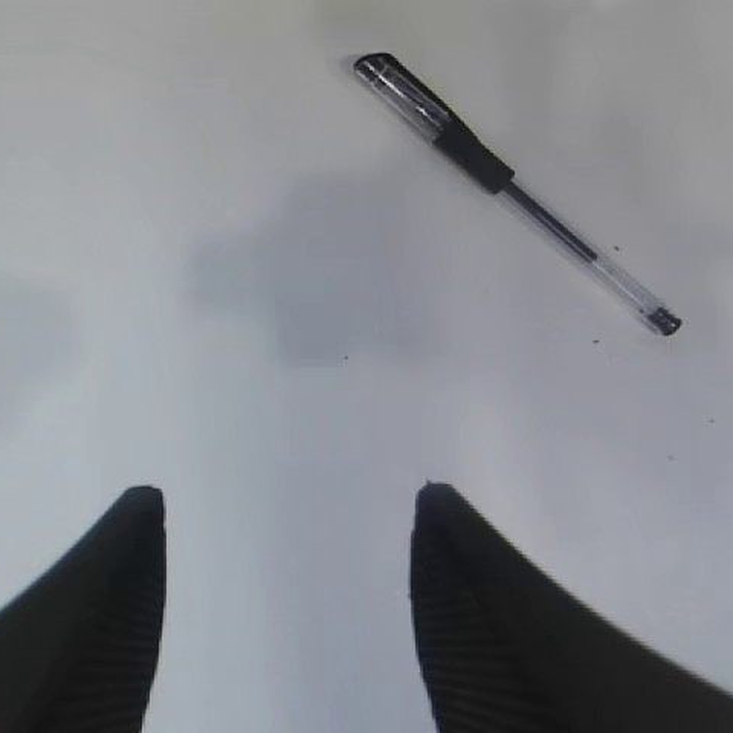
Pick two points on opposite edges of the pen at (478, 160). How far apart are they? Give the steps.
Physical size ≈ 15.2 cm
Endpoints: (365, 56), (669, 335)
Size in the image = √((669 - 365)² + (335 - 56)²) = 413 px
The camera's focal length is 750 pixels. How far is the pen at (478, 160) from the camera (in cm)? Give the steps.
Depth = focal length × physical size / size in the image = 750 × 15.2 / 413 = 27.6 cm
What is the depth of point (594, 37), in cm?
28.3
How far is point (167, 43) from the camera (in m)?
0.261
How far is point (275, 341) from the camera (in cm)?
26.2
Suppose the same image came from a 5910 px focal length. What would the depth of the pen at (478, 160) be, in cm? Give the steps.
Depth = focal length × physical size / size in the image = 5910 × 15.2 / 413 = 217.5 cm
